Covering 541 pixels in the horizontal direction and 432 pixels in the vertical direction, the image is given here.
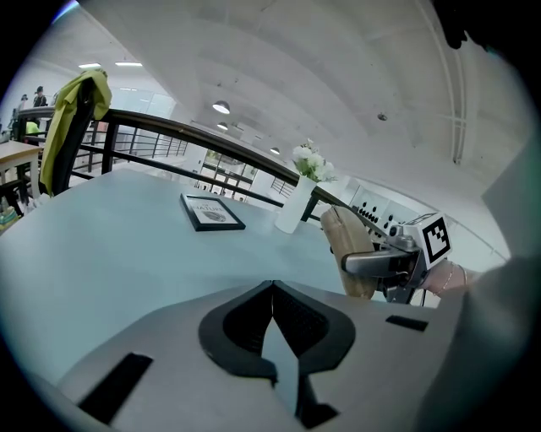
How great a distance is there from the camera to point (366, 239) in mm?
166

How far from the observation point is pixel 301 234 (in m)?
0.594

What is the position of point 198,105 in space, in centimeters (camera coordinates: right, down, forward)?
(-250.3, -384.9, 323.3)

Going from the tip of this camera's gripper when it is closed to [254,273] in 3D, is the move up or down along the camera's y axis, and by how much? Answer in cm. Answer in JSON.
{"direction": "down", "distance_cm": 6.4}

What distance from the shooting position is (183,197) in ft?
1.190

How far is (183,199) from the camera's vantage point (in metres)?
0.358

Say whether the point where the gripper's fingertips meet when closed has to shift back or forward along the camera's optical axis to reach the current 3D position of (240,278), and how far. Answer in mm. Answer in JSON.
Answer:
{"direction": "forward", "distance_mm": 112}

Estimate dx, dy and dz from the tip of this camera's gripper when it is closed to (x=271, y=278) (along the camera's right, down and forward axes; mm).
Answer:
(-5, 79, 147)

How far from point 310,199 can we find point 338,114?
341.3cm

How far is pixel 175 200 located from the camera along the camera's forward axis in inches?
13.70

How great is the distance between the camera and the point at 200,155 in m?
4.703

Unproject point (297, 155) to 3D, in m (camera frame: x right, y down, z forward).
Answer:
(0.098, -0.223, 0.436)

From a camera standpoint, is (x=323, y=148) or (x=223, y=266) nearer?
(x=223, y=266)

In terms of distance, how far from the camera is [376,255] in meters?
0.132

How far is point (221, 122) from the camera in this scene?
12.799 feet

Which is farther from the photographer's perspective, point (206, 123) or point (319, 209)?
point (206, 123)

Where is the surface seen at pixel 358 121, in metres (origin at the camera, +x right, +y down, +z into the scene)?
(2.309, -2.480, 2.477)

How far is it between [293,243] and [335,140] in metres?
4.962

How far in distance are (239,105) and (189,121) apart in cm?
207.6

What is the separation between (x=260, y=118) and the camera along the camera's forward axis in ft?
12.315

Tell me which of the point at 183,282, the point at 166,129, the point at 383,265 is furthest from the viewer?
the point at 166,129

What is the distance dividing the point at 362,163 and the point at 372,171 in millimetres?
498

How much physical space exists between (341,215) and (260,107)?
4715mm

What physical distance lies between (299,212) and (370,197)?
5.439 metres

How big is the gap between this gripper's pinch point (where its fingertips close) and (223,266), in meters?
0.159

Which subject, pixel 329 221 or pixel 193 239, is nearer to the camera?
pixel 329 221

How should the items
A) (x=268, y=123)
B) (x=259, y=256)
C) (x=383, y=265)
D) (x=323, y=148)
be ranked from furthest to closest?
(x=323, y=148) > (x=268, y=123) > (x=259, y=256) > (x=383, y=265)
